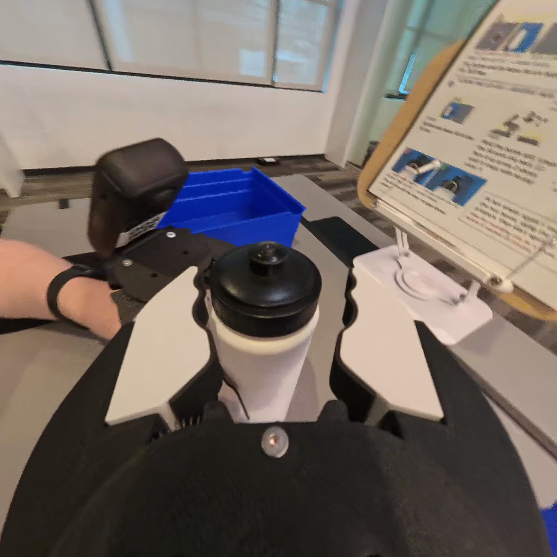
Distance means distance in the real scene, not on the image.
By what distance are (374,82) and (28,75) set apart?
3347 mm

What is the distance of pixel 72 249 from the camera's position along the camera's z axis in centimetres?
42.5

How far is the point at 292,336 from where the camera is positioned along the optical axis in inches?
5.17

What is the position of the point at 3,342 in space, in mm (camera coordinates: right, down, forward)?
(-348, 81, 296)

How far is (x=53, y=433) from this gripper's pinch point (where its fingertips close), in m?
0.112

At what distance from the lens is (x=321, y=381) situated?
0.303 m

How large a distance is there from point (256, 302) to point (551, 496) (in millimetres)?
385

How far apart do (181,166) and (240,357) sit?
0.113 m

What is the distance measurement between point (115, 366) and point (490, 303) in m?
2.037

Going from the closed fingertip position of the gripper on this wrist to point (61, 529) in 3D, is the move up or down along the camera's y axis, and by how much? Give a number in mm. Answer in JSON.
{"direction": "down", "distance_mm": 51}

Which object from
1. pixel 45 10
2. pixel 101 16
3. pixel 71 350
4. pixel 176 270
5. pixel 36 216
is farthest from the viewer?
pixel 101 16

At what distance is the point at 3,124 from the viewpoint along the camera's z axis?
1.823 metres

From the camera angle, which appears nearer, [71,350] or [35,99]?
[71,350]

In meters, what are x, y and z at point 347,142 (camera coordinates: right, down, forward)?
(0.902, -1.776, 3.060)

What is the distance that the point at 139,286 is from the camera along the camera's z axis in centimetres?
16.4

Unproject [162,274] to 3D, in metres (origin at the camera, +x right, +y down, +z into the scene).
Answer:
(-0.086, -0.003, 0.173)

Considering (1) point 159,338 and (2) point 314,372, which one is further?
(2) point 314,372

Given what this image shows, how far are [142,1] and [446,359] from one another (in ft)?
9.928

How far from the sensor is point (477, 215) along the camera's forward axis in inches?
11.45

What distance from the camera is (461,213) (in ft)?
0.994

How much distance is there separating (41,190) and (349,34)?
347.2cm

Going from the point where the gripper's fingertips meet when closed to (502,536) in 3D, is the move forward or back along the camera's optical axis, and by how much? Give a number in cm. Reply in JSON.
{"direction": "back", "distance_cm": 10.4}

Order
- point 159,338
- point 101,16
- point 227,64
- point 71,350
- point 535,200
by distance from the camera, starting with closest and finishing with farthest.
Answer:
1. point 159,338
2. point 535,200
3. point 71,350
4. point 101,16
5. point 227,64

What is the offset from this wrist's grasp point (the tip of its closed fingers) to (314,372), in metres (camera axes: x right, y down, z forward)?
(0.050, 0.131, 0.166)

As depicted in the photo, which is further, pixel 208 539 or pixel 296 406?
pixel 296 406

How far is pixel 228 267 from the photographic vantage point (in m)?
0.132

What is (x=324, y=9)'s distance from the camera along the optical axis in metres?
2.418
